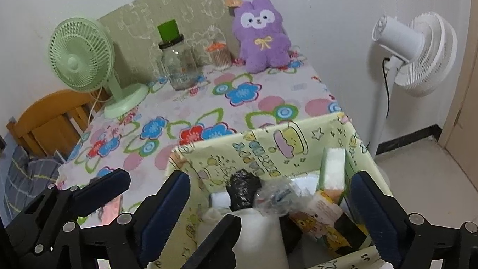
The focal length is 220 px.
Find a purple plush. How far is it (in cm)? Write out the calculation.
Location: (261, 34)
Edge pixels: (238, 40), (284, 28)
Size in pixels = sqrt((284 - 238)^2 + (40 - 28)^2) = 48 px
True size ≈ 12.6 cm
Depth = focal length * true size / size in pixels = 220 * 12.6 / 48 = 57.8 cm
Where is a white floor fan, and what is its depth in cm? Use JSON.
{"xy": [413, 55], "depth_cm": 53.7}
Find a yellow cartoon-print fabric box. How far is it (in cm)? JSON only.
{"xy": [264, 150], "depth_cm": 23.5}
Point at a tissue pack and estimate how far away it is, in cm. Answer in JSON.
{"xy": [333, 169], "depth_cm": 19.2}
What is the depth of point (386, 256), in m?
0.06
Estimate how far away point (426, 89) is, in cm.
51.3
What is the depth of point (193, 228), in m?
0.19
